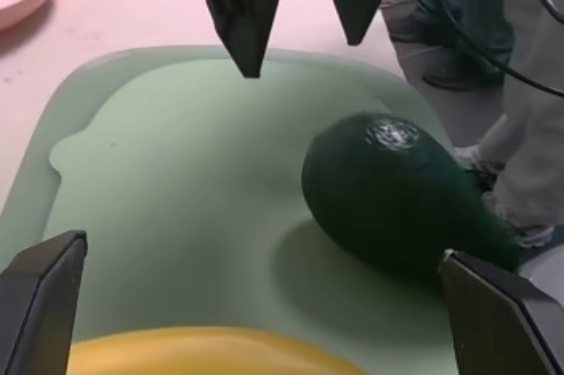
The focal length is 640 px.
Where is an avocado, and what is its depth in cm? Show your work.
Pixel: (388, 194)
Endpoints: (356, 255), (457, 166)
Apparent size = sqrt((457 - 356)^2 + (255 - 166)^2) = 135 px
Physical size ≈ 5.5 cm
Depth = focal length * physical size / apparent size = 640 * 5.5 / 135 = 26.1 cm
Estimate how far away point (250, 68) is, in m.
0.239
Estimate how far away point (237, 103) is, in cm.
36.8
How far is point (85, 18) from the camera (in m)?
0.445
